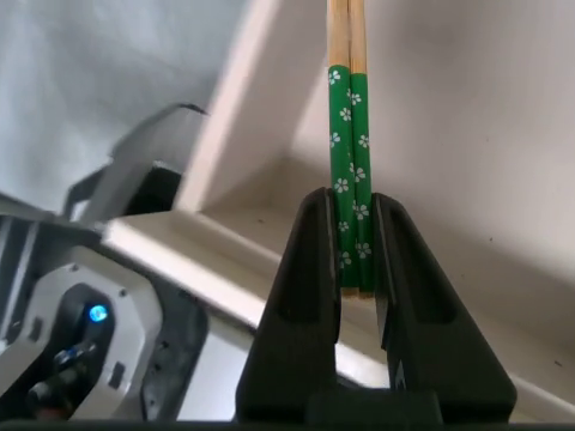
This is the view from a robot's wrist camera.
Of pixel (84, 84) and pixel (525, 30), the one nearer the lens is pixel (525, 30).
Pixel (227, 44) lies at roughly 0.800 m from the camera.
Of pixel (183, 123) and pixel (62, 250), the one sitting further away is pixel (183, 123).
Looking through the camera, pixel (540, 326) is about 0.340 m away.
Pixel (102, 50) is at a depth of 0.911 m.
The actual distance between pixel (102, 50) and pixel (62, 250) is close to 0.653 m.
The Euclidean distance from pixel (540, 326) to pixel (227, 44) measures 0.732 m.
